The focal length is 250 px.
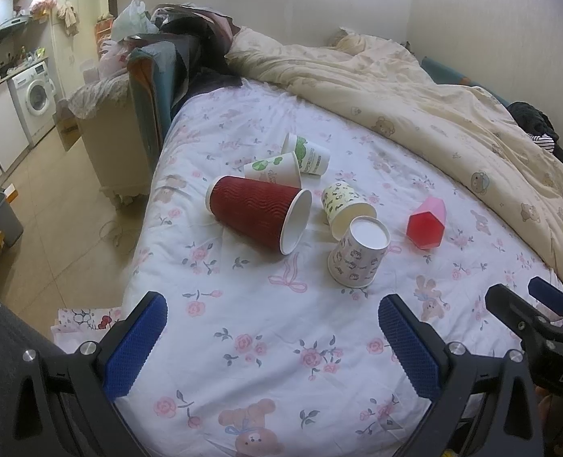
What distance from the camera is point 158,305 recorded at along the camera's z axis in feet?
0.317

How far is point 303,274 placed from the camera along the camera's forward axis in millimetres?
310

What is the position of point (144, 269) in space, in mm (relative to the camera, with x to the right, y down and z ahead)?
(-167, 51, 269)

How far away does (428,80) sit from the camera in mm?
897

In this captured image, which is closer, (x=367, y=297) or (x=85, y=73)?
(x=367, y=297)

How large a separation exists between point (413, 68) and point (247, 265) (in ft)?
4.347

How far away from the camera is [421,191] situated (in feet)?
1.495

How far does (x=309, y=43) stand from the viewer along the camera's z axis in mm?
1306

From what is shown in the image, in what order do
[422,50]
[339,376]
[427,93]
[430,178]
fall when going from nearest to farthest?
[339,376]
[430,178]
[427,93]
[422,50]

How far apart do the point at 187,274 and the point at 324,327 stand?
0.172 m

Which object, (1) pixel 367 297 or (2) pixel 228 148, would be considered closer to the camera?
(1) pixel 367 297

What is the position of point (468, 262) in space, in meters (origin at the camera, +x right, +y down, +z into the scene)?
(0.324, 0.060, 0.339)

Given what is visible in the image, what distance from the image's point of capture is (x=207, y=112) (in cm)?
56.6

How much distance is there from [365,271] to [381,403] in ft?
0.514

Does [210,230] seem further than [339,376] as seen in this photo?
Yes

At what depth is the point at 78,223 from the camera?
2.926 feet

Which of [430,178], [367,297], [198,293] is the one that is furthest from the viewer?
[430,178]

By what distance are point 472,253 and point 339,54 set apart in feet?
4.007

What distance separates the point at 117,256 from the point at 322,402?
3.044ft

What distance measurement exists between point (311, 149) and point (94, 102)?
690 mm

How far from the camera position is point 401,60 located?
3.331 ft

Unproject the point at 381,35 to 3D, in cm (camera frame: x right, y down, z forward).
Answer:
(72.2, -134.4, 124.9)

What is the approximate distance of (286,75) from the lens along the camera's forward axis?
0.758 m
